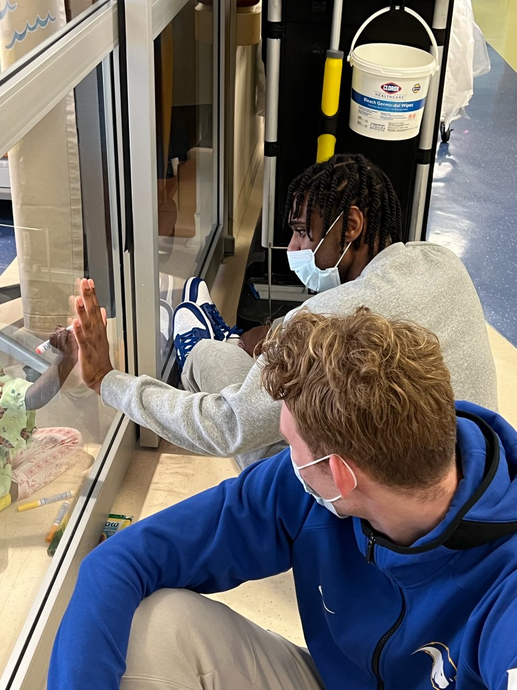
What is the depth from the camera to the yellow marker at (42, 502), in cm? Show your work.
Edge pixels: (17, 509), (75, 493)
Physical size parallel to the image plane ~ 12.7 cm
Apparent size = sqrt((75 - 17)**2 + (509 - 493)**2) = 60 px
Focal length ~ 750 px
Depth = focal length * physical size / apparent size = 750 * 12.7 / 60 = 158.8 cm
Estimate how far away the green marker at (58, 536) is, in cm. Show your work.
Edge pixels: (66, 515), (48, 556)
Physical size parallel to the image plane ~ 9.7 cm
Apparent size = sqrt((66 - 48)**2 + (556 - 515)**2) = 45 px
Depth = focal length * physical size / apparent size = 750 * 9.7 / 45 = 161.7 cm
